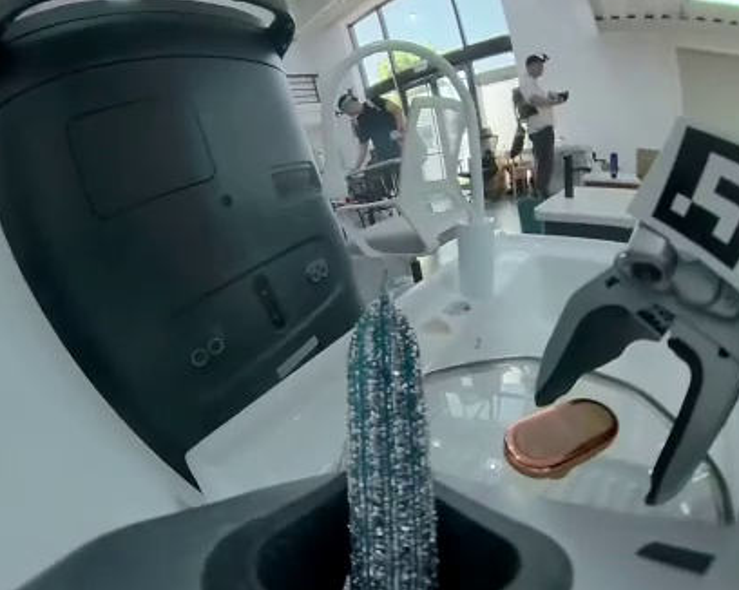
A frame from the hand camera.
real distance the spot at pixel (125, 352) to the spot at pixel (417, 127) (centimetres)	99.9
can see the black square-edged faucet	no
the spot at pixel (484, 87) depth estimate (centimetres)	411.8
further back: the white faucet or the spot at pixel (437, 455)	white faucet
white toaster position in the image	white toaster not visible
